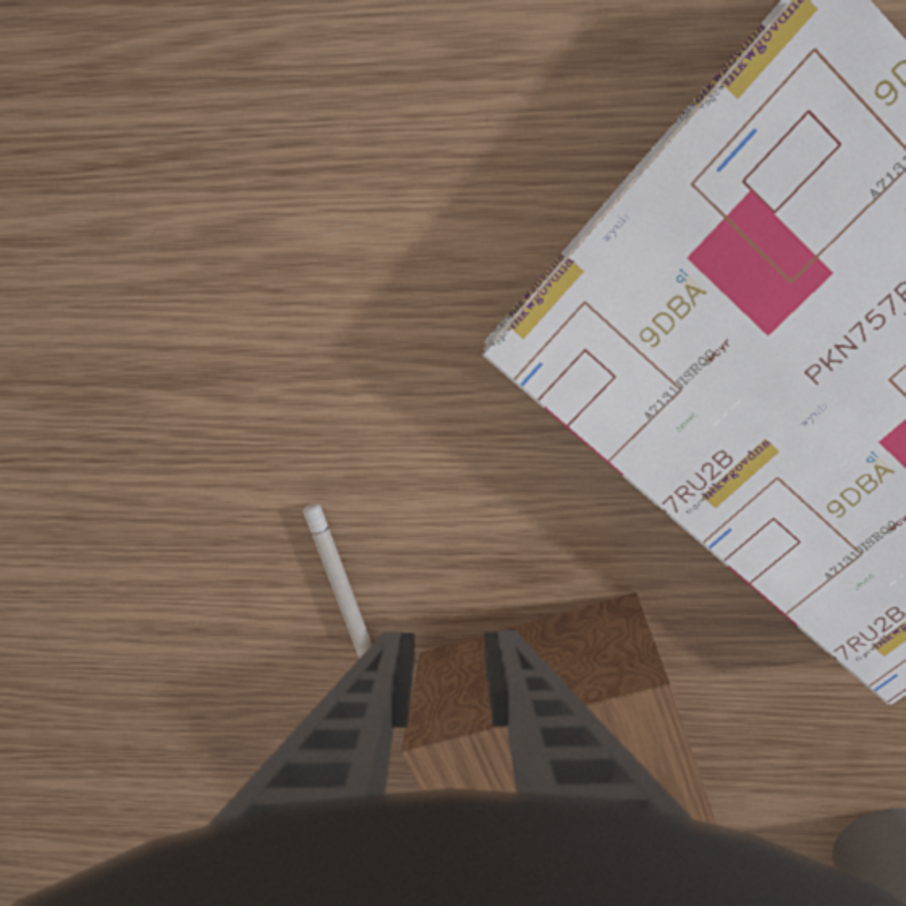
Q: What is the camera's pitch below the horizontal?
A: 70°
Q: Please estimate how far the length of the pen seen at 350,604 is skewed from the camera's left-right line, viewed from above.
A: 74°
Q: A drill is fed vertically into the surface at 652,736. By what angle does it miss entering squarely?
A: 0°
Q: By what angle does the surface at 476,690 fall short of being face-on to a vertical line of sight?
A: 90°
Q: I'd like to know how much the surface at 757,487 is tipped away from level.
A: 0°
